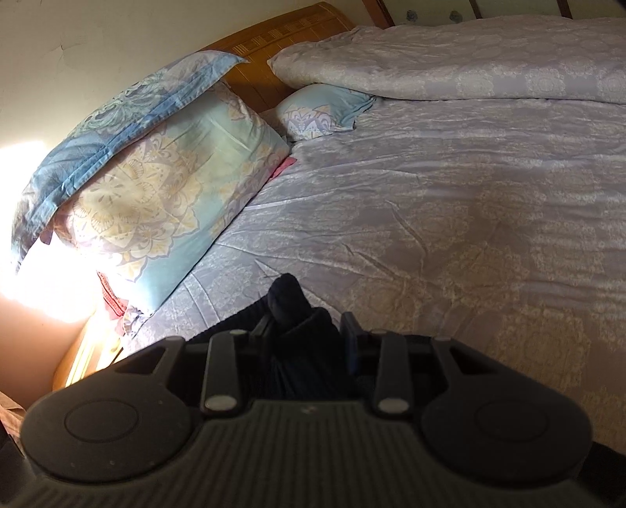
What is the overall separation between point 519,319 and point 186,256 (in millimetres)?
596

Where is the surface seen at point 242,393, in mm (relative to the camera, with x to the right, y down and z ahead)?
(-15, 33, 62)

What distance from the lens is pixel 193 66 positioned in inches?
21.96

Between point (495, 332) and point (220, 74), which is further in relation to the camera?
point (220, 74)

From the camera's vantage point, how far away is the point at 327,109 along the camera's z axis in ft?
2.52

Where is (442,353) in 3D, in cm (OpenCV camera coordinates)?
(4.1, 3.0, 7.7)

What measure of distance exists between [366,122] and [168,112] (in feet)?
1.68

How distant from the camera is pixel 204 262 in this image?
614mm

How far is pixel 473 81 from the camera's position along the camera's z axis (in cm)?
52.5

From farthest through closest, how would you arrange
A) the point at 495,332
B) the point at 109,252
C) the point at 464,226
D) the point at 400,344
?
the point at 109,252, the point at 464,226, the point at 495,332, the point at 400,344

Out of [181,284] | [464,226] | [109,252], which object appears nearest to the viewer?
[464,226]

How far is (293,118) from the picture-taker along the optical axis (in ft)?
2.68

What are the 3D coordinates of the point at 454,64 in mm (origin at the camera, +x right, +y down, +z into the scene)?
(386, -489, 573)

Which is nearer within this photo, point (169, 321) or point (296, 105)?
point (169, 321)

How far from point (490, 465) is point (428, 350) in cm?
5.0

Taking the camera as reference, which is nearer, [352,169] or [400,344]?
[400,344]

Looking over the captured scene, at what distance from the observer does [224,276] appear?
53.5cm

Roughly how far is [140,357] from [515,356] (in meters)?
0.28

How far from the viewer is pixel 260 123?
0.73 m

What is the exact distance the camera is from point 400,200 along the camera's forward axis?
0.44 metres

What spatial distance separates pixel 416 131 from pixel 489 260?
0.39 metres

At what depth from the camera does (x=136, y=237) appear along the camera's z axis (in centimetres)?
53.0

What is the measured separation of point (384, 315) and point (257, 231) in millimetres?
357
